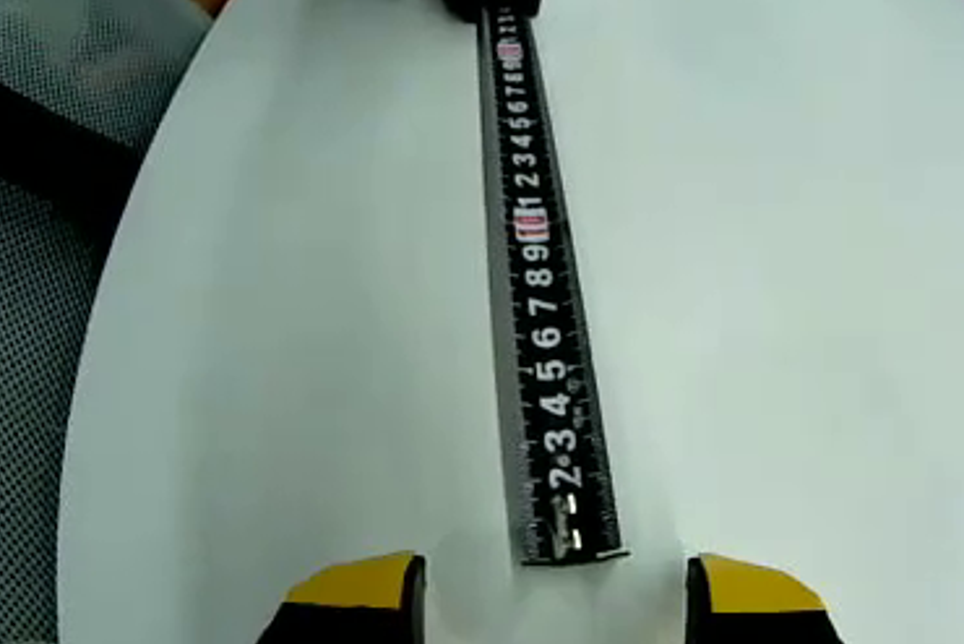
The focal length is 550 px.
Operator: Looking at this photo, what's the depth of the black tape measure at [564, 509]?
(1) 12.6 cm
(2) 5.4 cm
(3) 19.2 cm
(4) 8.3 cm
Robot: 1
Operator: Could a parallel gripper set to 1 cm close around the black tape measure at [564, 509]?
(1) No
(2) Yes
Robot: 1
